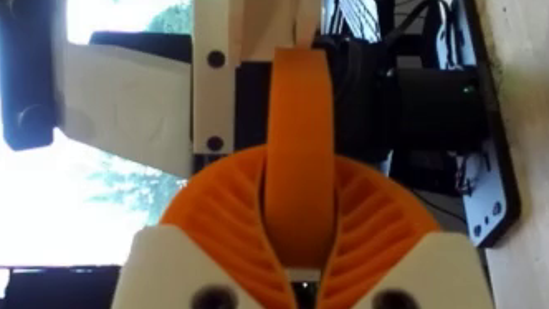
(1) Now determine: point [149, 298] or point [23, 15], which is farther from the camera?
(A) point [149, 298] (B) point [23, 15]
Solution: B
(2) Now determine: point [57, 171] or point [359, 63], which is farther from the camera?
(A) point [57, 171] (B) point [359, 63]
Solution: A
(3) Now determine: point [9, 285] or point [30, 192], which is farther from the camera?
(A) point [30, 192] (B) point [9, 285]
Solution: A
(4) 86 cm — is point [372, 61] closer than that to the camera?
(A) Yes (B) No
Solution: A
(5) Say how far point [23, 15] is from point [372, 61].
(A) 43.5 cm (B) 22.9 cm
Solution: B
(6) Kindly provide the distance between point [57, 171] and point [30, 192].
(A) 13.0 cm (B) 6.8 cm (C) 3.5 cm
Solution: A
